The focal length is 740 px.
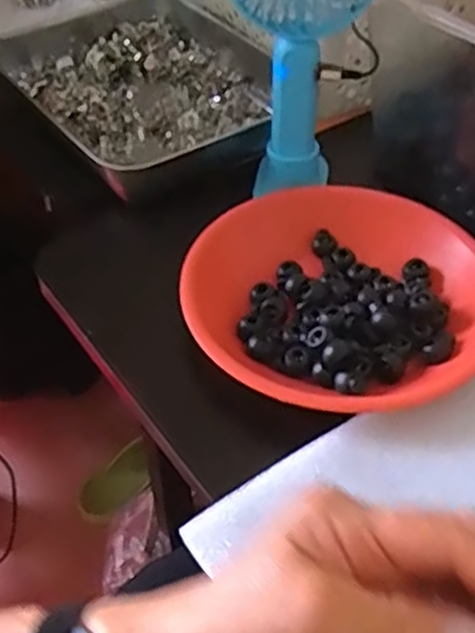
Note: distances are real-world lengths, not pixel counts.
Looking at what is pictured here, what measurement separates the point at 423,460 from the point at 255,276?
16.9cm

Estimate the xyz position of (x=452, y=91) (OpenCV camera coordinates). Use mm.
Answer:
(165, -173, 567)

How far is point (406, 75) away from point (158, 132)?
8.98 inches

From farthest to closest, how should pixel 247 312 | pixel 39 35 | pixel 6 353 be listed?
pixel 6 353
pixel 39 35
pixel 247 312

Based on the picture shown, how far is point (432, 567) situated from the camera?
255 mm

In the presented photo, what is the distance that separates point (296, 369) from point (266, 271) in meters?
0.088

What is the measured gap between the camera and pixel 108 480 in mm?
1189

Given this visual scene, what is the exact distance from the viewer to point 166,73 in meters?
0.684

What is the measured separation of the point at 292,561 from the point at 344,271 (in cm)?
26.8

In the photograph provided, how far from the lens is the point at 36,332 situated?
37.32 inches

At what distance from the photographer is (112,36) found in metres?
0.703

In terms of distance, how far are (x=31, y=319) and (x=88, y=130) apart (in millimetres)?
385

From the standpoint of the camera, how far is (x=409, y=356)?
43.8cm

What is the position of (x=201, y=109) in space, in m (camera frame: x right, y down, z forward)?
(-0.031, -0.178, 0.637)

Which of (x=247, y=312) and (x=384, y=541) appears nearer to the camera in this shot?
(x=384, y=541)

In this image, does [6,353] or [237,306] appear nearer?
[237,306]

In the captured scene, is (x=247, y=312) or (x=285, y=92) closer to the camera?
(x=247, y=312)

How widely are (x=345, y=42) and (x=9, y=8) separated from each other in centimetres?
40.0

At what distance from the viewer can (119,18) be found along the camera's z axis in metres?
0.727

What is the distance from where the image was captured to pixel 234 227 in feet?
1.631

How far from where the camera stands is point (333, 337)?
1.390 ft

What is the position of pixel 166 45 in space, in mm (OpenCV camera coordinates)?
(-68, -260, 714)

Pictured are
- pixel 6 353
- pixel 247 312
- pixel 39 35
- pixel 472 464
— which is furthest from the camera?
pixel 6 353
